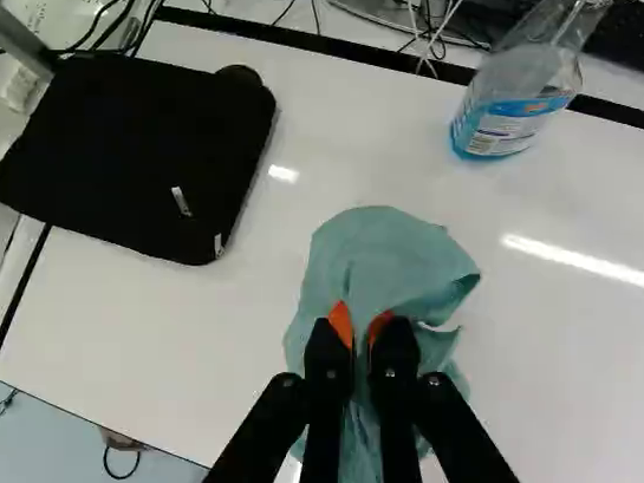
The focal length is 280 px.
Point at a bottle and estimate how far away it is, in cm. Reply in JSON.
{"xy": [503, 125], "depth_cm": 31.8}
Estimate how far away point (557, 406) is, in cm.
33.7
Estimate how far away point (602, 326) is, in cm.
35.3
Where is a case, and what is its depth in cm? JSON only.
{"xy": [136, 161], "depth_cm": 35.1}
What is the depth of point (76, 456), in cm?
105.9
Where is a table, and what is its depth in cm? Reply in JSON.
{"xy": [572, 380], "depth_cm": 34.1}
